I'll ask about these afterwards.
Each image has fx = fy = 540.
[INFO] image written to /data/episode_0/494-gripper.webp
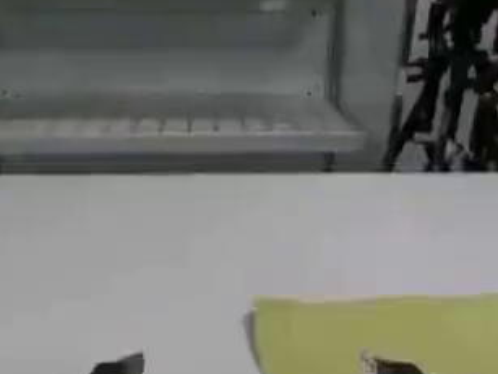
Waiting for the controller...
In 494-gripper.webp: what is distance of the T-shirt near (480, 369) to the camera Close to 12.9 inches.
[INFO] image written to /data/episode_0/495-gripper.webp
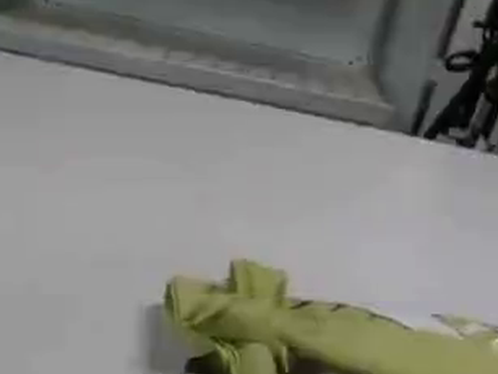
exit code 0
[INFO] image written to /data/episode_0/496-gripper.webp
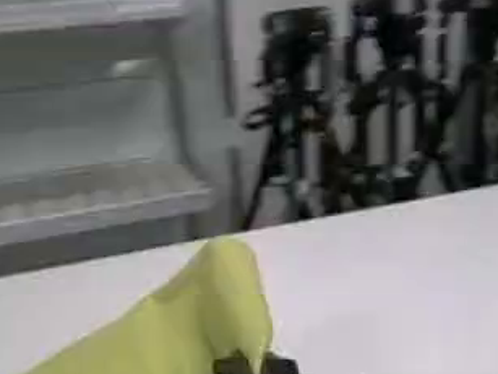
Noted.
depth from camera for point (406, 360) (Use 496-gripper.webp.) Estimated at 14.2 inches.
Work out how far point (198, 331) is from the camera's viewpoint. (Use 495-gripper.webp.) Depth: 9.1 inches.
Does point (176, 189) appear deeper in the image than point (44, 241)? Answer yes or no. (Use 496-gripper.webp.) No
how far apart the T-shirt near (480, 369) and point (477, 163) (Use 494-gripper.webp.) It comes to 36.7 inches.
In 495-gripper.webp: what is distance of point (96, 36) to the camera Depth: 46.1 inches.
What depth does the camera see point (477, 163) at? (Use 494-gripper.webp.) Somewhere near 46.4 inches.
